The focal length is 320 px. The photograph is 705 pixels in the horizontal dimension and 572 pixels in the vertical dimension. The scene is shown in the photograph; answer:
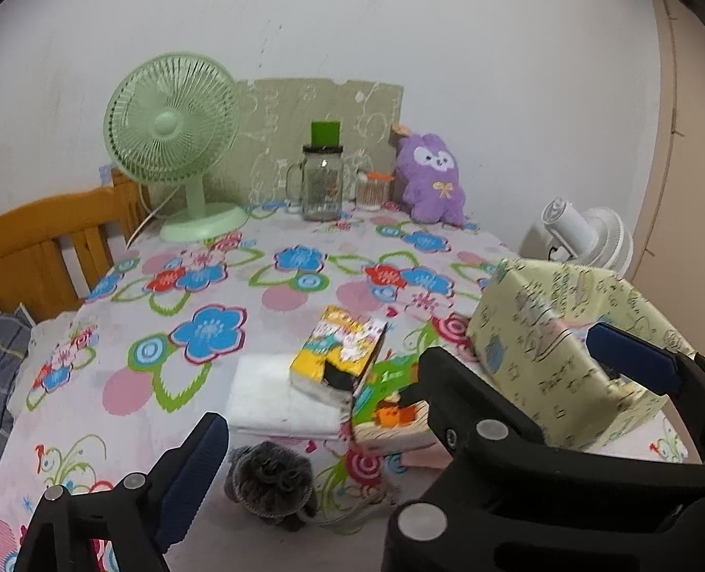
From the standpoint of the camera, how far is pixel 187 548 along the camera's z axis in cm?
12.2

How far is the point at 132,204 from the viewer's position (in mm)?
548

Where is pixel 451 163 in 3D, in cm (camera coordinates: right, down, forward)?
(21.0, -26.6, 62.1)

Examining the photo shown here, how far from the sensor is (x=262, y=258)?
44.3cm

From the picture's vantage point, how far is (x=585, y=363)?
0.493 ft

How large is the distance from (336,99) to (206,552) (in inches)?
28.74

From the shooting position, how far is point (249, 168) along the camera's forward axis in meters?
0.630

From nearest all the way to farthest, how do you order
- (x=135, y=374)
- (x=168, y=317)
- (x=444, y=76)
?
(x=135, y=374) → (x=168, y=317) → (x=444, y=76)

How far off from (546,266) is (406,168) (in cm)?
42.7

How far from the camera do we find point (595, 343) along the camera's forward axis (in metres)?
0.124

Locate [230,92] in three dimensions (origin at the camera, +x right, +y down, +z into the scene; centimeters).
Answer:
(-17.2, -29.2, 37.9)

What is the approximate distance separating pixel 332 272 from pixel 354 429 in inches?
9.78

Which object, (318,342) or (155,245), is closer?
(318,342)

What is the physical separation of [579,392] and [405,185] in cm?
58.3

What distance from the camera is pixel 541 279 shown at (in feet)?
0.866

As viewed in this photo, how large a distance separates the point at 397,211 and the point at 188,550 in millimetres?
661

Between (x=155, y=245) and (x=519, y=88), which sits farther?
(x=519, y=88)

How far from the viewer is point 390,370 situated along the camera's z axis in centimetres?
23.3

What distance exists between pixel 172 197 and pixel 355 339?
60.5cm

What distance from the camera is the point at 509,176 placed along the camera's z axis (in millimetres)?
756

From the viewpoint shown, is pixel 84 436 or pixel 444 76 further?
pixel 444 76

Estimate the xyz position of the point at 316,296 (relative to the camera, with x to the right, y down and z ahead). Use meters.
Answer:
(-0.041, 0.012, 0.362)

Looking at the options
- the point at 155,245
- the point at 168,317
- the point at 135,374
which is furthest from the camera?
the point at 155,245
